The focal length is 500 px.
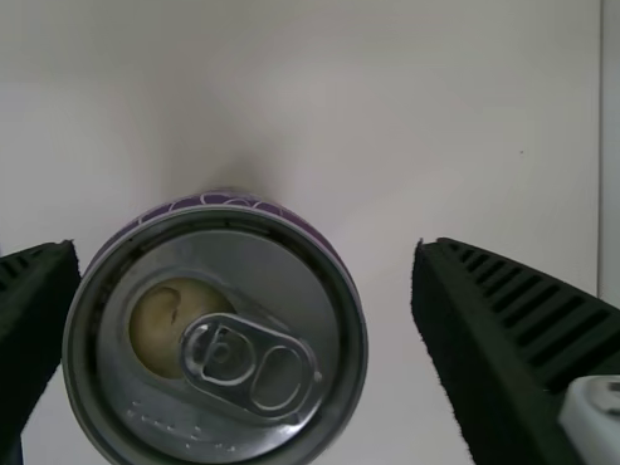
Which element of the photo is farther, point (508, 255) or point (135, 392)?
point (508, 255)

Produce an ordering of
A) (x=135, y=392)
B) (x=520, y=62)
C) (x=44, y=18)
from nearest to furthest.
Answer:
(x=135, y=392), (x=44, y=18), (x=520, y=62)

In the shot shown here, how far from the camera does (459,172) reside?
0.251m

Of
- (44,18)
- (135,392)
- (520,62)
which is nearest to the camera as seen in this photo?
(135,392)

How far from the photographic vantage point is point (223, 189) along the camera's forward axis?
0.233 metres

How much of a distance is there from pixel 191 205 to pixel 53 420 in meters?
0.204

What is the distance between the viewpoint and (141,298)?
0.087 metres

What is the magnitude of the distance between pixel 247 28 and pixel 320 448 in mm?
193

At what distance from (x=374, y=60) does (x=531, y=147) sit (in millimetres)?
92

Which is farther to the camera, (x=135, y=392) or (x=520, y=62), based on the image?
(x=520, y=62)

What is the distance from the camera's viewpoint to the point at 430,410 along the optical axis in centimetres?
26.3

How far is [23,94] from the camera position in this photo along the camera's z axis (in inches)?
8.47

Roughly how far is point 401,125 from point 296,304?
173 millimetres

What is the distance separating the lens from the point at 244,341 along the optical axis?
8.9 centimetres

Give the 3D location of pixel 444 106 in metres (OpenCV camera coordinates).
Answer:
(0.066, -0.062, 0.246)

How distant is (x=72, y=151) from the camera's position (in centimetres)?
22.1

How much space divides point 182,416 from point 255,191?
0.155 m

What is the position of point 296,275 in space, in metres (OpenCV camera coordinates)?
(-0.003, 0.008, 0.089)

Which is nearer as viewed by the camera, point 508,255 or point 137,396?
point 137,396

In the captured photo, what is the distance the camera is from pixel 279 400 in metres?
0.092

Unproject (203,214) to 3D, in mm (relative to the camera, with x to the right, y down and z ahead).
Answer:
(-19, -3, 87)

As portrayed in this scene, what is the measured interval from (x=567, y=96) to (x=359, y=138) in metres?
0.110

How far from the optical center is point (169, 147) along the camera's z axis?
228 mm
